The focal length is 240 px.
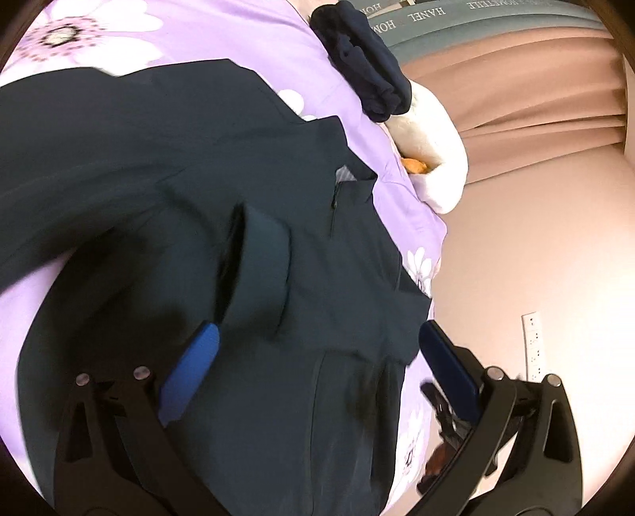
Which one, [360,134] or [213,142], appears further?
[360,134]

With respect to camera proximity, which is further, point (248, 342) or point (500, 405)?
point (248, 342)

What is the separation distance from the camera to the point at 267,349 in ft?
0.661

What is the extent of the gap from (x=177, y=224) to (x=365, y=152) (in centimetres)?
48.0

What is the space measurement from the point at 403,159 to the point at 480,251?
0.863m

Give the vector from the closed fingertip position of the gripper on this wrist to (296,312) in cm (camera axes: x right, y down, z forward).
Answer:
(-2.1, 2.3, 10.5)

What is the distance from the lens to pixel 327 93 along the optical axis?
1.356 feet

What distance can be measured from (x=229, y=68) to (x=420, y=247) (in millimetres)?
736

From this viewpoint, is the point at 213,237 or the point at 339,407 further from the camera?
the point at 339,407

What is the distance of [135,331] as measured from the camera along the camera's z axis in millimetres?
115

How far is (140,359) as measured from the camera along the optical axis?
0.112 metres

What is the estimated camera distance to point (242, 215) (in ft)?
0.648

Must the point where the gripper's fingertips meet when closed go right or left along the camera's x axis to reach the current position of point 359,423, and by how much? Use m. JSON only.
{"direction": "right", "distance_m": 0.060}

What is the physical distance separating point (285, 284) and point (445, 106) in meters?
1.353

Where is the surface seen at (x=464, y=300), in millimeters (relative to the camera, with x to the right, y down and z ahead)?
(769, 246, 1097)

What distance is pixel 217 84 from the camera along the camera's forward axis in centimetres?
18.7

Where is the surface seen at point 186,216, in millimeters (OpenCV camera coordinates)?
(-93, -26, 155)

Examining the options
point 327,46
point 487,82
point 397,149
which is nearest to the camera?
point 327,46

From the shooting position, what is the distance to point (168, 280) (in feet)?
0.467

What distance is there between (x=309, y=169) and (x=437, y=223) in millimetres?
684

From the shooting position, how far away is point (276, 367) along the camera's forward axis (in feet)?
0.669

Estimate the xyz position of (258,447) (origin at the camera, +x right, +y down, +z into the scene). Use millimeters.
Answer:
(-51, 168, 157)

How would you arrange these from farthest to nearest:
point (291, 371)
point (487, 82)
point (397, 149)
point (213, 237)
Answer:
point (487, 82), point (397, 149), point (291, 371), point (213, 237)

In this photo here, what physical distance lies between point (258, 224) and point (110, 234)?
125 mm

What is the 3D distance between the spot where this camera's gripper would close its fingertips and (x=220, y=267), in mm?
91

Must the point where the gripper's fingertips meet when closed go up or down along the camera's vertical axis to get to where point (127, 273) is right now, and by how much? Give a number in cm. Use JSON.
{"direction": "up", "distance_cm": 2.2}

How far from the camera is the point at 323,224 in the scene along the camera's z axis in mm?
330
